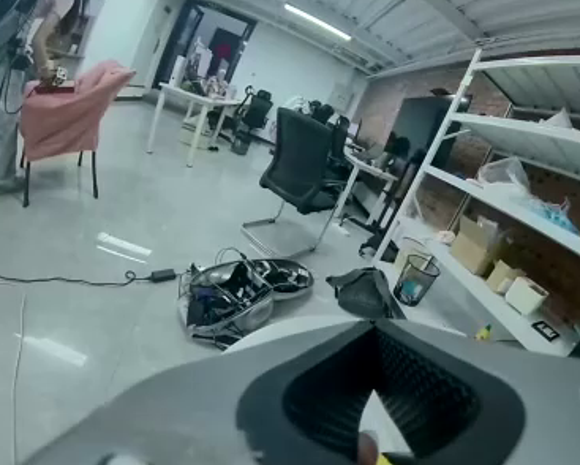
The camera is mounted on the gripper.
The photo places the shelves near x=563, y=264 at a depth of 0.78 meters.
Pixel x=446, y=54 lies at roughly 1.86 meters from the camera.
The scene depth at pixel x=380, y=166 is 2.63 meters.
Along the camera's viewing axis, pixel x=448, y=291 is 1.55 meters out.
